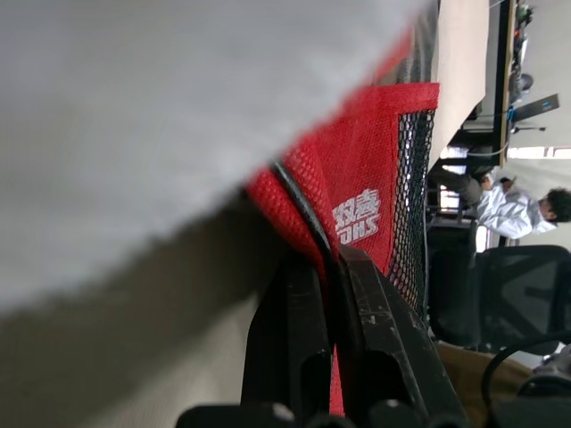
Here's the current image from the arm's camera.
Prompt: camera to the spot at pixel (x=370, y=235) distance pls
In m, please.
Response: 0.139 m.

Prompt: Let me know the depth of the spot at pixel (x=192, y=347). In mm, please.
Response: 90 mm.

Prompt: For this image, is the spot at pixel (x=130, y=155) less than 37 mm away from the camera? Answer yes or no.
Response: No.

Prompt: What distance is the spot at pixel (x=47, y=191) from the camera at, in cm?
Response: 6.9 cm.

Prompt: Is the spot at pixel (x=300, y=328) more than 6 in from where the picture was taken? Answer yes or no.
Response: No.

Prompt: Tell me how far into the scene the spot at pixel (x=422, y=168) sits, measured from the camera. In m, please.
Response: 0.164 m.

